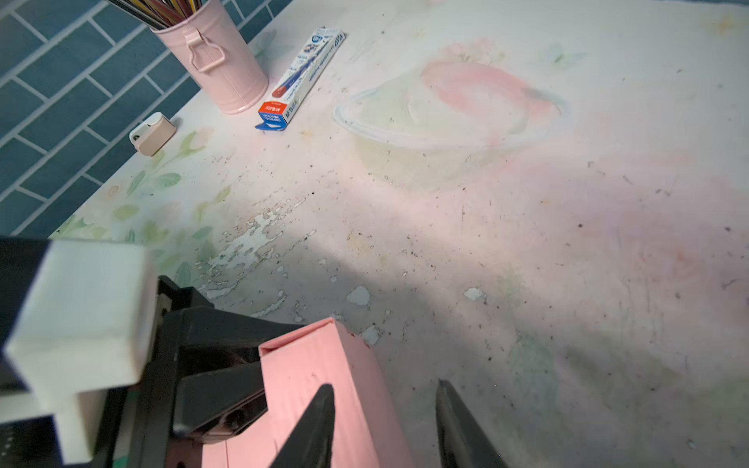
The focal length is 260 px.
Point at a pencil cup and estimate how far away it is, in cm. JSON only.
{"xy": [204, 41], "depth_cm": 33.7}
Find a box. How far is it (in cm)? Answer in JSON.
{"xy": [297, 80], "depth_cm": 39.3}
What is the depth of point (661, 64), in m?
0.273
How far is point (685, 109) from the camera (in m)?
0.247
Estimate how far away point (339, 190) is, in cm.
30.5
